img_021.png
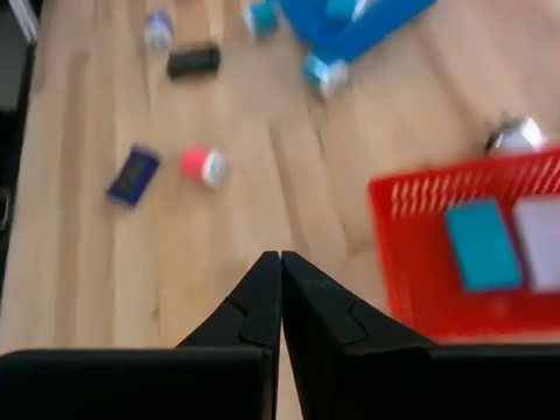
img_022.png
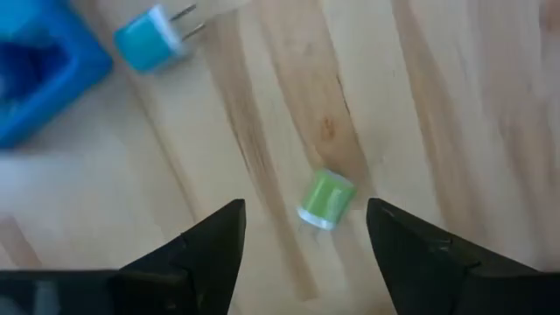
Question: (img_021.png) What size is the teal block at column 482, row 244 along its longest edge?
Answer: 0.063 m

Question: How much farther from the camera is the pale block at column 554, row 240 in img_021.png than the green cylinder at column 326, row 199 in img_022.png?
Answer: 0.046 m

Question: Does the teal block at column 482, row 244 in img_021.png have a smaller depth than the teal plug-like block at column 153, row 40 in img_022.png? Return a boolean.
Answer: False

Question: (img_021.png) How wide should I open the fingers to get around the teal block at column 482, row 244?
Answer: 0.037 m

